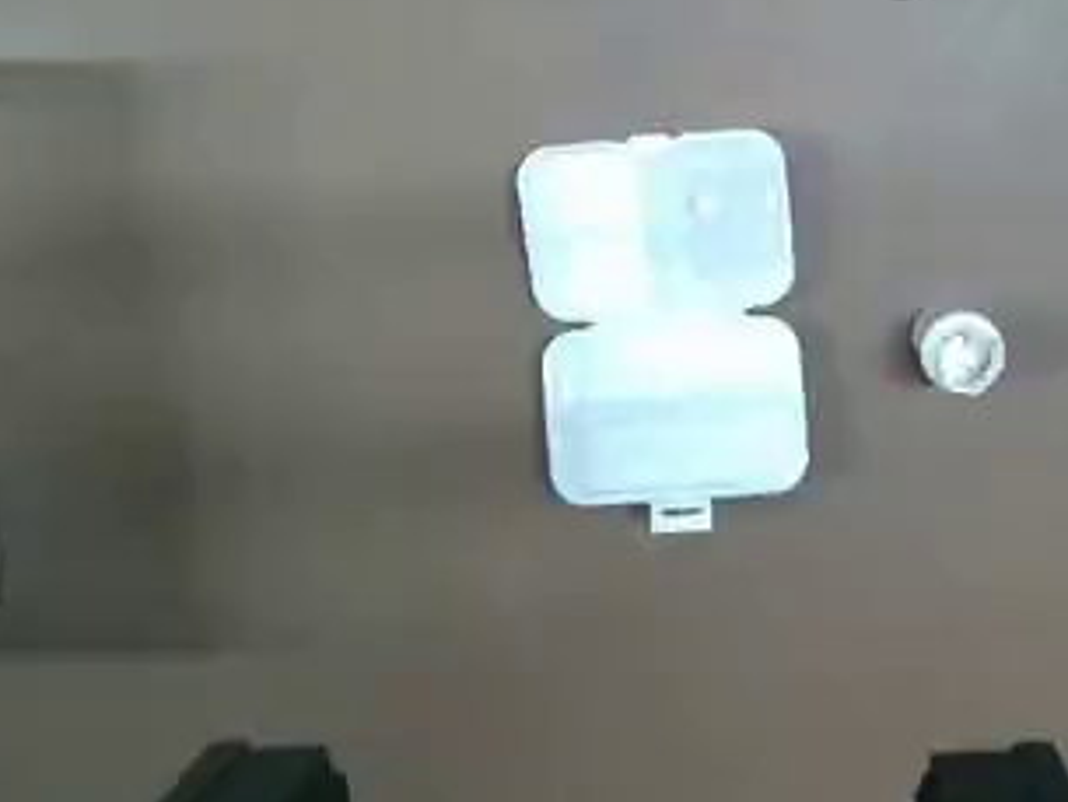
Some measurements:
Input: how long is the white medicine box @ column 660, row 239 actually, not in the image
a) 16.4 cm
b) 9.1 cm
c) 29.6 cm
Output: a
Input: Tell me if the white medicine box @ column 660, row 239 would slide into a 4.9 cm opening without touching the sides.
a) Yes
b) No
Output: b
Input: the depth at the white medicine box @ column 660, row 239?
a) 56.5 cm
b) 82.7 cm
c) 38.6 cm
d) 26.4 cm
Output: a
